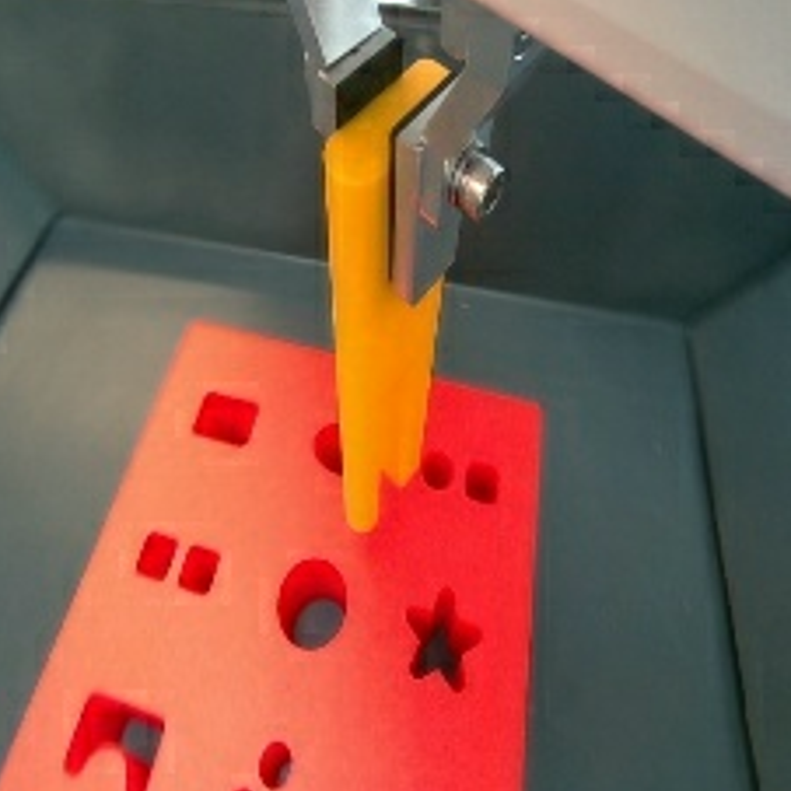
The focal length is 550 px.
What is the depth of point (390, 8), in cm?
35.7
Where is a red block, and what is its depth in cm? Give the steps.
Position in the image: (225, 635)
Edges: (94, 562), (531, 585)
Apparent span = √((531 - 94)² + (585 - 562)²) = 438 px
True span ≈ 22.9 cm
Depth = focal length × true span / apparent span = 550 × 22.9 / 438 = 28.8 cm
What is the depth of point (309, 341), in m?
0.42
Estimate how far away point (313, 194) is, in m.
0.42
